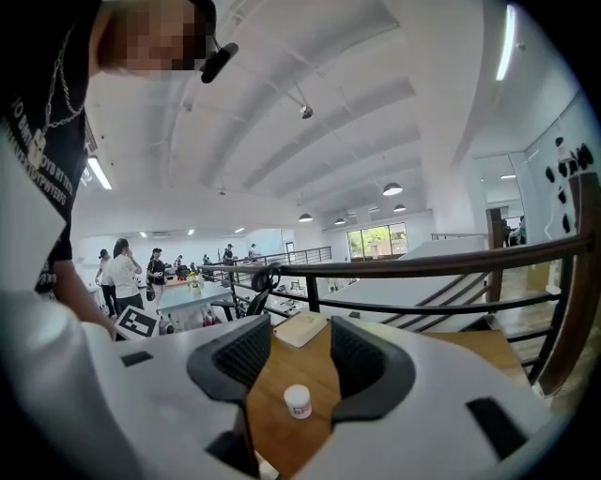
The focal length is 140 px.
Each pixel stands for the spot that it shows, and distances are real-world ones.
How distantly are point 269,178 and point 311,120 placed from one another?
2530mm

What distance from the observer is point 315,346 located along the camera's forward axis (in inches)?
19.68

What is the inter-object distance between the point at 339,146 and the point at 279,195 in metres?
3.001

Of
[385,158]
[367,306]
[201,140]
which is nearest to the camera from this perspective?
[367,306]

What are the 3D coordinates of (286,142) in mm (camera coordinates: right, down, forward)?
(-334, -2579, 3097)

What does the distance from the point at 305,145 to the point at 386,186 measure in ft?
7.437

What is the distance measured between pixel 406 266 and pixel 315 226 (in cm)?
587.2

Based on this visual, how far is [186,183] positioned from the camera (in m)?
3.466

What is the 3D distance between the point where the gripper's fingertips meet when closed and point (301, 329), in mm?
566

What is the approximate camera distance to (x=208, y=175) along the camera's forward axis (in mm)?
3585

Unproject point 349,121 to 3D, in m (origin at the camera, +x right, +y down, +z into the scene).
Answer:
(1.043, -2.624, 2.338)

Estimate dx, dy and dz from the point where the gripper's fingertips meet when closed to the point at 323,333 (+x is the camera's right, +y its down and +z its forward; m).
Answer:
(0.113, 0.347, 0.477)

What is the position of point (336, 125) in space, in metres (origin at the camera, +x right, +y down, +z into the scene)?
(0.796, -2.643, 2.509)

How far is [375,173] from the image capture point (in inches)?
176.00

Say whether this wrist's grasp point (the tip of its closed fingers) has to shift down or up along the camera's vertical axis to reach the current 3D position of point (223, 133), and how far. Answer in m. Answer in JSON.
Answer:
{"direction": "up", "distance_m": 2.375}

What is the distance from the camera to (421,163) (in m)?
3.543

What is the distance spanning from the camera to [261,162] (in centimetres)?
375.2

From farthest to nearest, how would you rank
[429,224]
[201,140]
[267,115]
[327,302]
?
1. [429,224]
2. [201,140]
3. [267,115]
4. [327,302]

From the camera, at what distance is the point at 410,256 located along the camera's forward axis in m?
1.642

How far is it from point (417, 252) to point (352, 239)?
183.89 inches

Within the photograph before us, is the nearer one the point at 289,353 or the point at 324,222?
the point at 289,353

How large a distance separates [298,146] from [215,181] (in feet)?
9.076

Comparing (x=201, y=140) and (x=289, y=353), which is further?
(x=201, y=140)

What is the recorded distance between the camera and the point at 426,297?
1.387 m

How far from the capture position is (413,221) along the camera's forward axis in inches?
204.92

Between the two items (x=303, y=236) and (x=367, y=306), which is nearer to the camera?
(x=367, y=306)

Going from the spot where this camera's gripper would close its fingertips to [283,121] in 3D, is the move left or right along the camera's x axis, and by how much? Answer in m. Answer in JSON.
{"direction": "left", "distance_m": 0.347}
